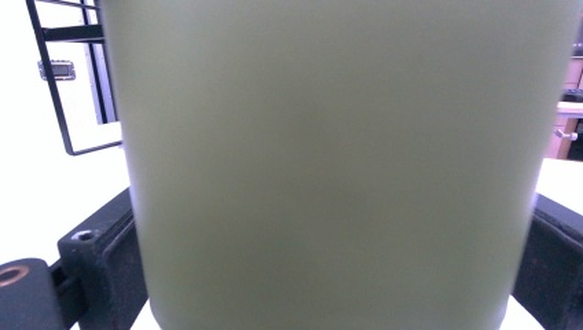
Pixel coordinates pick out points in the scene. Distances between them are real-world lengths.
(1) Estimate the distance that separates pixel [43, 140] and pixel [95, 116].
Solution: 1.488 meters
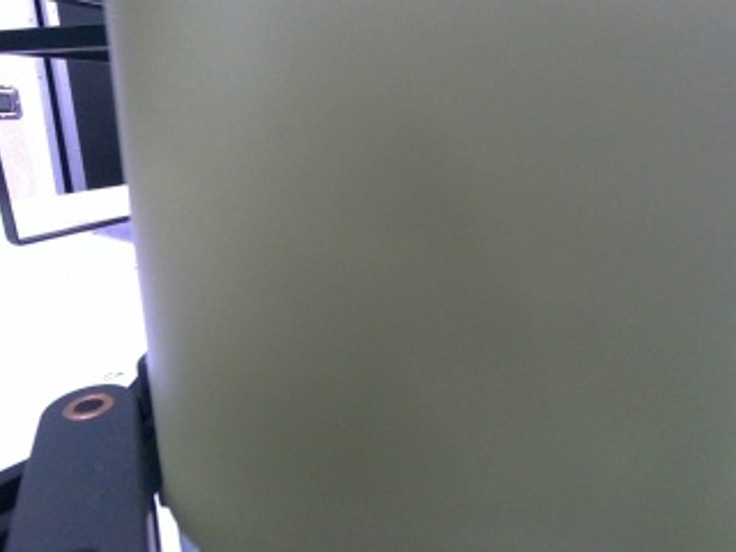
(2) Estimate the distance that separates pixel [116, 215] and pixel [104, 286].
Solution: 0.209 meters
